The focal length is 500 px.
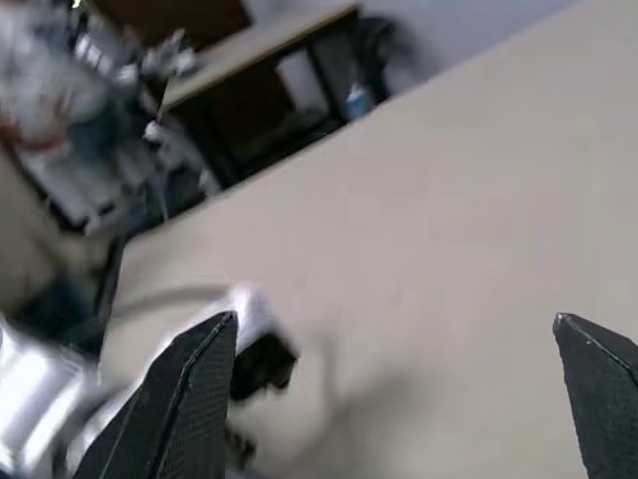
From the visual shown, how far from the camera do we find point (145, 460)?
6.5cm

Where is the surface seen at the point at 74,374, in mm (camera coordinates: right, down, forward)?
(-102, 56, 209)

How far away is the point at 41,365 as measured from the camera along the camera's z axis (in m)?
0.212

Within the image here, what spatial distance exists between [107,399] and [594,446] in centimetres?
18.3

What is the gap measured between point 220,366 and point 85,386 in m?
0.141

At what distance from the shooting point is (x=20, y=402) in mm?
201

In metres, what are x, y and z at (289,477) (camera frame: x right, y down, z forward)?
(-0.014, 0.114, 0.235)

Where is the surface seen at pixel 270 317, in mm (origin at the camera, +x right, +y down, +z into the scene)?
(-22, 36, 230)

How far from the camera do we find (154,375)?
80mm

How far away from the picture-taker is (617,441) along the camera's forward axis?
0.247ft

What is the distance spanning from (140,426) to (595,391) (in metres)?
0.074

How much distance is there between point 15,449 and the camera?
0.191 m

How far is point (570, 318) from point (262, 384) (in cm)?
16.0

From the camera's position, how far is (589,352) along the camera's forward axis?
0.285 ft

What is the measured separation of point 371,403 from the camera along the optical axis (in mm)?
253

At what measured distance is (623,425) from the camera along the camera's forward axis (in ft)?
0.243
